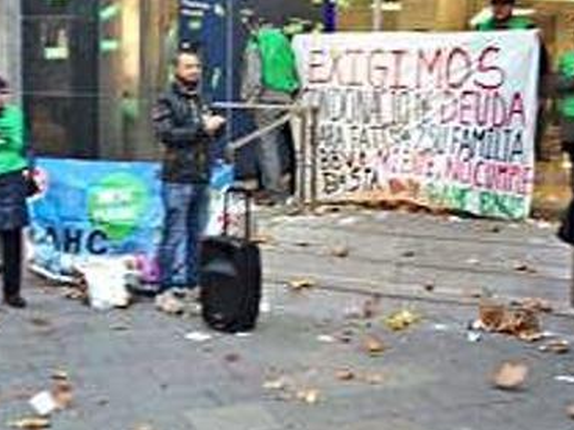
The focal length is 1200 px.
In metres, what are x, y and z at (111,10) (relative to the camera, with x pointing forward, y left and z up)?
(12.81, 1.86, 2.18)

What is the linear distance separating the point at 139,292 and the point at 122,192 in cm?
77

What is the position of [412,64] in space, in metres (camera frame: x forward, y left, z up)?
(10.91, -1.14, 1.36)

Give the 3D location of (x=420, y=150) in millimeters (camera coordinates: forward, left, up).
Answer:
(10824, -1200, 582)

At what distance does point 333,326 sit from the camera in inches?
310

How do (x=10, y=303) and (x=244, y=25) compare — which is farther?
(x=244, y=25)

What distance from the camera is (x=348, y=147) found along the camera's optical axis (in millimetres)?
11290

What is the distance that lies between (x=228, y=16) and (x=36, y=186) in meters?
6.47

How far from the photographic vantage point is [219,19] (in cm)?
1472

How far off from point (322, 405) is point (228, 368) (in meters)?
0.92

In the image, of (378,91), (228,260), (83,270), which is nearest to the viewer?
(228,260)

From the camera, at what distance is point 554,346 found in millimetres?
7195

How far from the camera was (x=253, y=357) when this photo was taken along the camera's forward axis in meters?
7.01

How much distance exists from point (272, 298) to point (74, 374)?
228cm

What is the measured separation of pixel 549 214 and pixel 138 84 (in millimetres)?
4740

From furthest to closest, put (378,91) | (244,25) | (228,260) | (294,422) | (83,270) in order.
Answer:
(244,25)
(378,91)
(83,270)
(228,260)
(294,422)

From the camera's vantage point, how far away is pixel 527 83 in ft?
33.4

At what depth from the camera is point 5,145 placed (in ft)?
27.7

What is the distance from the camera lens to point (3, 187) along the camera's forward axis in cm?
843

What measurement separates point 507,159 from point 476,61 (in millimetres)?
916

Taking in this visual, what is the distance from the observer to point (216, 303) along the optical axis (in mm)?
7659

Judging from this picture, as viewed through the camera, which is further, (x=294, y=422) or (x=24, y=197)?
(x=24, y=197)

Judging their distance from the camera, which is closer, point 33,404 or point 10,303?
point 33,404
